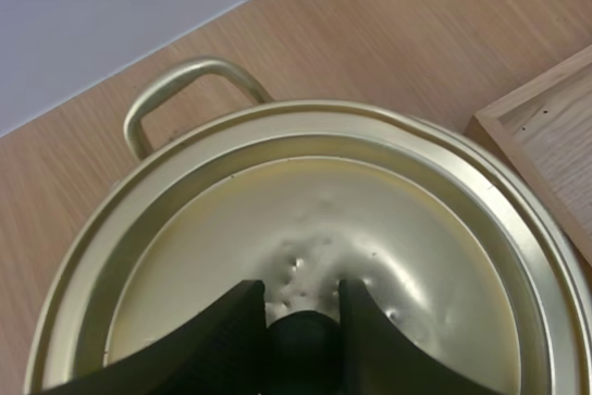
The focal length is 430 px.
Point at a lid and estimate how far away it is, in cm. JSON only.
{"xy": [301, 195], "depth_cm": 14.5}
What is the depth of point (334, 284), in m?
0.139
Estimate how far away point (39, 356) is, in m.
0.126
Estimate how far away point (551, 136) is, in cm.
21.6
